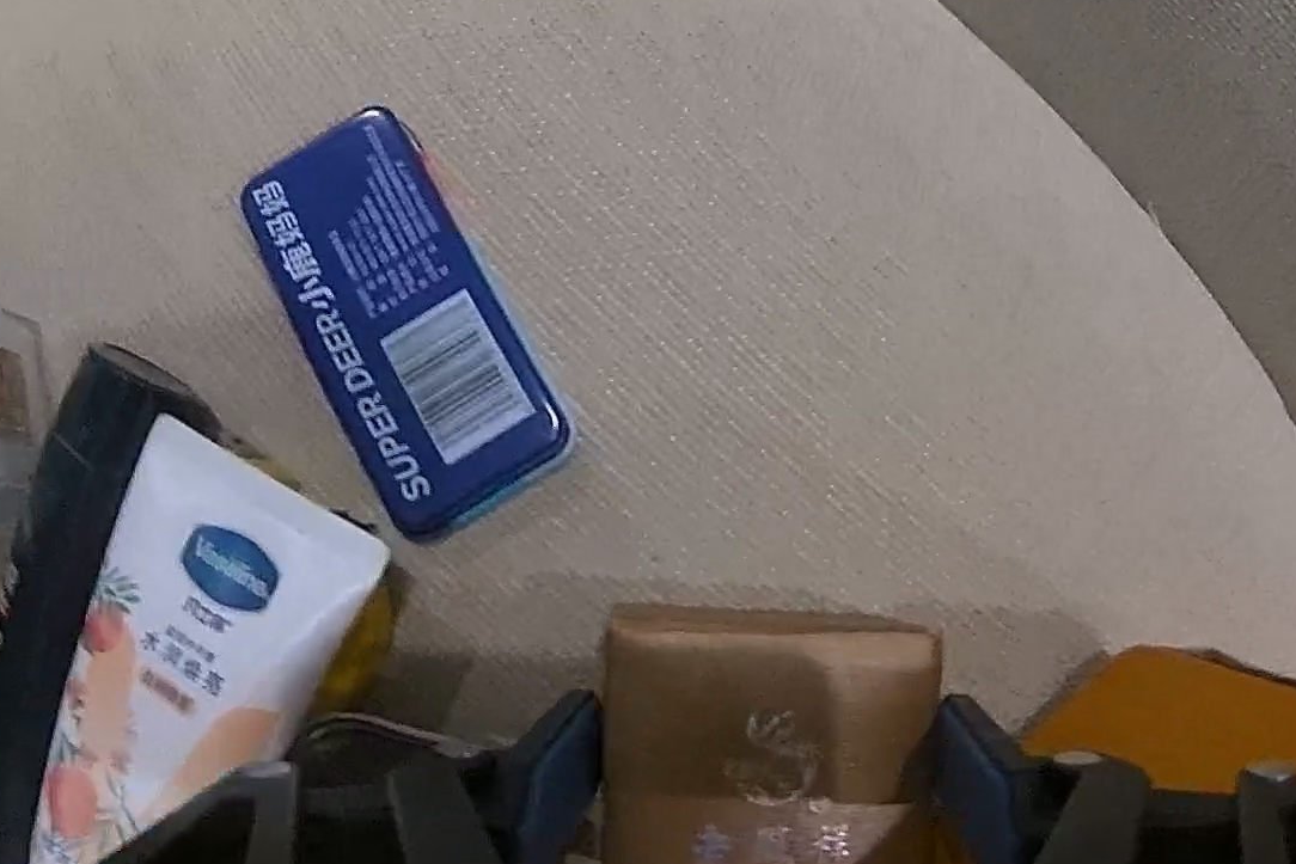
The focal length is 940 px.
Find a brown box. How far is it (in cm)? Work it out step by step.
Location: (769, 794)
Opposite edges: (605, 765), (927, 781)
Size in the image = sqrt((927 - 605)**2 + (781 - 765)**2) = 322 px
Physical size ~ 4.9 cm
Distance from the camera = focal length * physical size / size in the image = 940 * 4.9 / 322 = 14.3 cm
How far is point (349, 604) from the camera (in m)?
0.165
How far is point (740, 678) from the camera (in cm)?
13.5
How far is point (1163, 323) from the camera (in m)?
0.248
